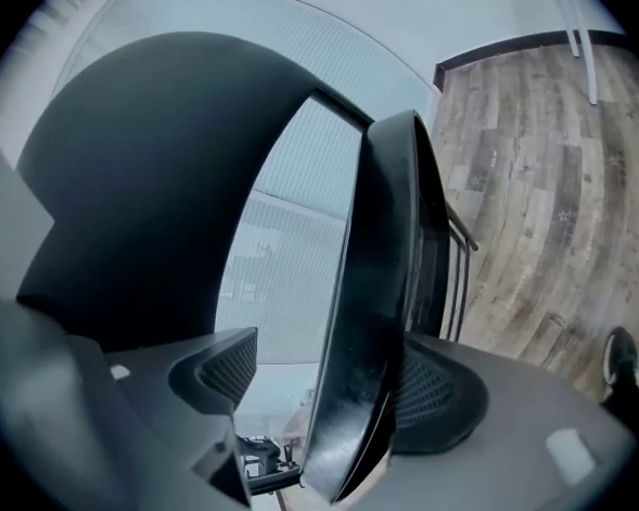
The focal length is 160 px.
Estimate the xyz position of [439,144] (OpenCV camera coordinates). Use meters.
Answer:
(0.709, -0.653, 0.715)

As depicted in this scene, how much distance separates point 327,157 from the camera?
2.284 feet

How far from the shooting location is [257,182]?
643 millimetres

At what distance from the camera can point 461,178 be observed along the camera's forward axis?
0.602m

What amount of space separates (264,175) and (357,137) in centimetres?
49.4

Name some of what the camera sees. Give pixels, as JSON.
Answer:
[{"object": "seat", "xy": [376, 302]}]

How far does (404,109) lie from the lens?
2.265ft

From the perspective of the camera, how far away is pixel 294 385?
4.381 feet

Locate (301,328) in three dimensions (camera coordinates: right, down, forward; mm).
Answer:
(-124, 483, 1032)

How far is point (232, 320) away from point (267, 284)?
321mm

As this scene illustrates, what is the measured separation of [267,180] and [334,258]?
53.0 cm

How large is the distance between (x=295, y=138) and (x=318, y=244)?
52.0 cm

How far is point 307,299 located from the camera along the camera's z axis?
0.959 metres

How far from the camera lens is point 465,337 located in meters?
0.504

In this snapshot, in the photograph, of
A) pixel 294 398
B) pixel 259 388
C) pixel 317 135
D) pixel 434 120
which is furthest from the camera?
pixel 294 398

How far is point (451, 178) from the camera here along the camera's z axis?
65.2cm

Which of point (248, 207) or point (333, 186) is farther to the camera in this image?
point (333, 186)

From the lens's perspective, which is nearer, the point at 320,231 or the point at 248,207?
the point at 248,207
